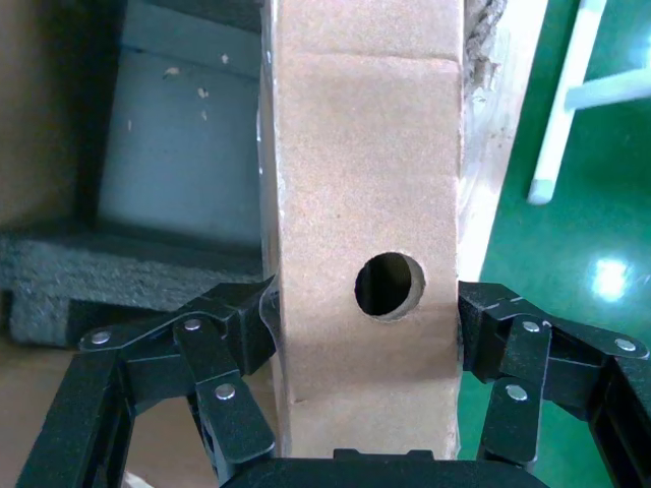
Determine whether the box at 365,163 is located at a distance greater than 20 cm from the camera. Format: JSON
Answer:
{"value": false}
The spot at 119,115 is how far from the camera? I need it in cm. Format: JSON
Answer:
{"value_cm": 43}
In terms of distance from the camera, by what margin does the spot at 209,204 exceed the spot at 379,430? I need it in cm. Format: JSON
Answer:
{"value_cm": 34}
